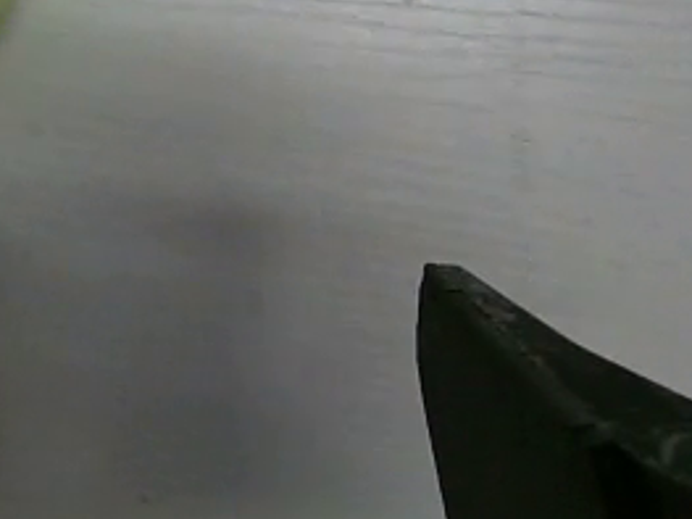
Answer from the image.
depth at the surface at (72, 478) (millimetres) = 232
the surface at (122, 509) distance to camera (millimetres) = 235
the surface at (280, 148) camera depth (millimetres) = 219
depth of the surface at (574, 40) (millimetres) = 221
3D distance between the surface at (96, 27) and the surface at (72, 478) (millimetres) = 101
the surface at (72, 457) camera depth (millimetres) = 231
